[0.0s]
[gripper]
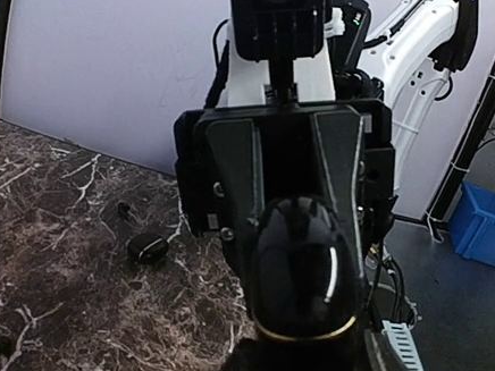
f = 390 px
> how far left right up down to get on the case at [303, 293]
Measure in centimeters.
0.2 centimeters to the left and 3.4 centimeters up, then it's aligned.
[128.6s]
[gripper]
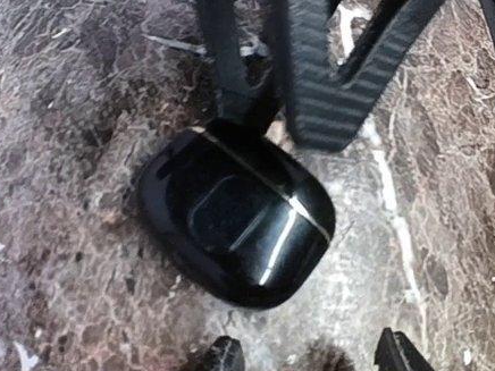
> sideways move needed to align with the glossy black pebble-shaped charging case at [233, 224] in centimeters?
For the glossy black pebble-shaped charging case at [233, 224]: 1.9 centimeters to the left.
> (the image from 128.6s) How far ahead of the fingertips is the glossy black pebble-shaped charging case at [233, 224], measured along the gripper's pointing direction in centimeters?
1.4 centimeters in the pointing direction.
